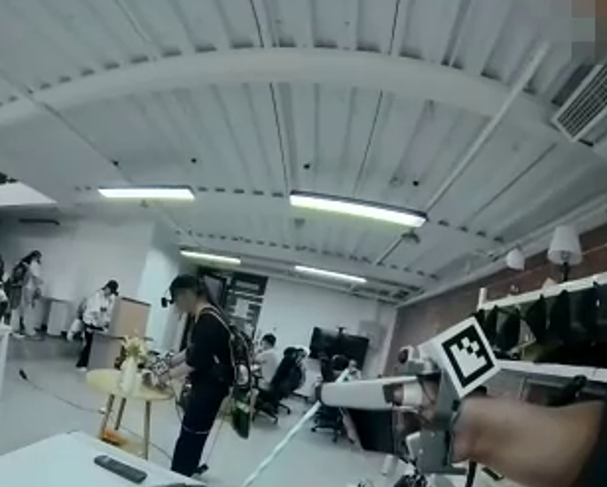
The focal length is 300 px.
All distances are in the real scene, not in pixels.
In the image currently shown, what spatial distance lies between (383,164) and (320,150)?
0.562 metres

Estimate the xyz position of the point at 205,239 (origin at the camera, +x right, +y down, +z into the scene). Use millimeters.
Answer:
(-1634, -116, 5067)

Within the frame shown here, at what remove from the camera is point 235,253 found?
509.1cm

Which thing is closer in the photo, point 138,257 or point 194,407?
point 194,407

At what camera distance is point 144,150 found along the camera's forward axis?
9.670 feet

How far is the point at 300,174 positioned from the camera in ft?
10.730

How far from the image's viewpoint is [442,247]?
429.2cm

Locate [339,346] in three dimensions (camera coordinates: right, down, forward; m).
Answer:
(0.669, 1.655, 4.993)

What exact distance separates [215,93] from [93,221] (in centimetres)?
352.6

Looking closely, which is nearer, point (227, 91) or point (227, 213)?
point (227, 91)

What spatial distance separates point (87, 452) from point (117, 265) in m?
4.348

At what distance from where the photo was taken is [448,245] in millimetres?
4188

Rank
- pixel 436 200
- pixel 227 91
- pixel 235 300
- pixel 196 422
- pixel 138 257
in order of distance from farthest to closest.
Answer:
pixel 235 300 → pixel 138 257 → pixel 436 200 → pixel 227 91 → pixel 196 422

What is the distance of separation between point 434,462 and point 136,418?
9.891 feet

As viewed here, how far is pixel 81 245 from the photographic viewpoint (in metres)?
4.129

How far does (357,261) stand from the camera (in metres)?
5.320

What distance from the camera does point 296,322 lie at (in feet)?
16.366

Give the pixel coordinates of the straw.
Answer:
(286, 438)
